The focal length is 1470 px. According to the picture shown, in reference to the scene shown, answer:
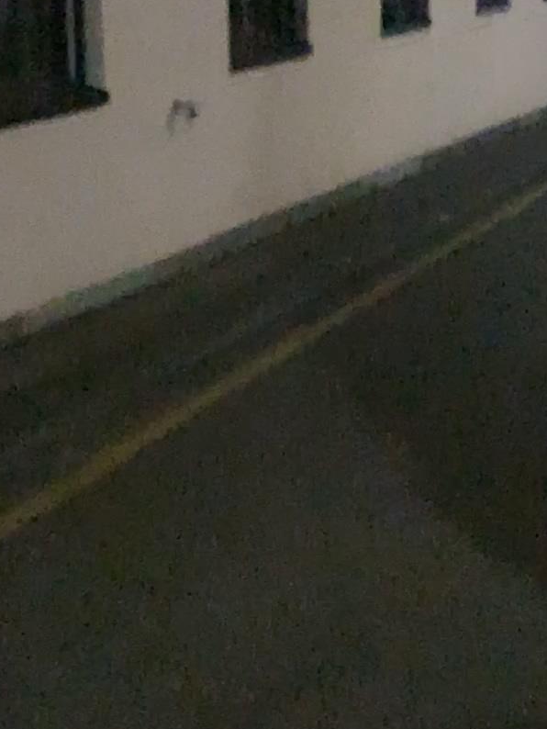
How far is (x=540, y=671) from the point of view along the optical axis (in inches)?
128

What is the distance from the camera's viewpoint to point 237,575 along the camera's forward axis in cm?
381

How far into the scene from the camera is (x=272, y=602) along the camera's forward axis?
363cm

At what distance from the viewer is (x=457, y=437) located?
4.78m

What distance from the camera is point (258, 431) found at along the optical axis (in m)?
4.93
